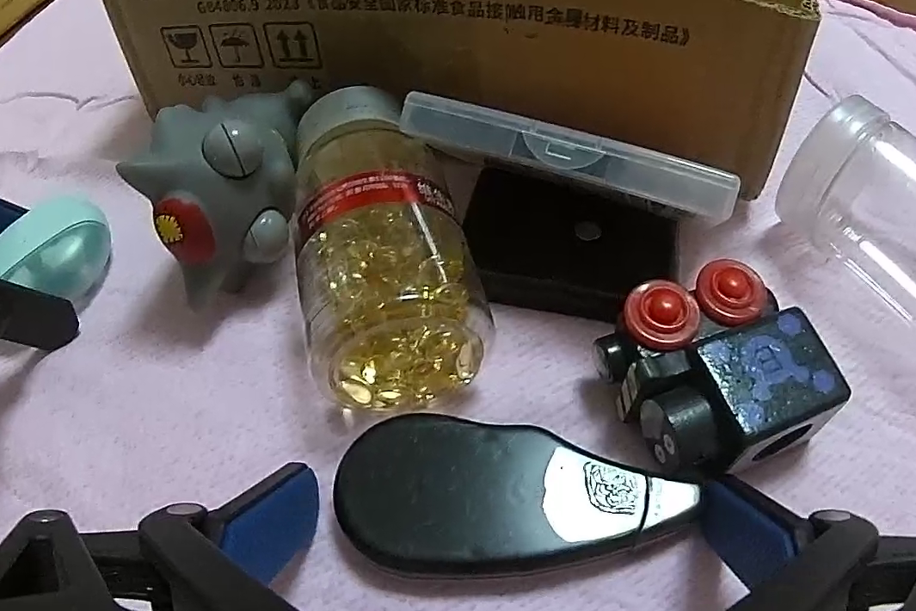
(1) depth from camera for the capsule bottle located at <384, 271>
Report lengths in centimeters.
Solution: The capsule bottle located at <384, 271> sits about 14.4 cm away.
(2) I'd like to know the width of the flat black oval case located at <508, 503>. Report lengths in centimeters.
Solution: Close to 3.4 cm.
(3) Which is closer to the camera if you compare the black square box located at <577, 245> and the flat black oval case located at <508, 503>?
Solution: That's the flat black oval case.
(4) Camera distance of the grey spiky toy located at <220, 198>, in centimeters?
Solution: Depth: 15.6 cm.
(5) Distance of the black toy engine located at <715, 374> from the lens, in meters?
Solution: Close to 0.143 m.
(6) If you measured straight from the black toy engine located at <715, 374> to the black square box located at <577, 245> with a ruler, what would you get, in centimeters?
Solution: Straight line: 6.3 cm.
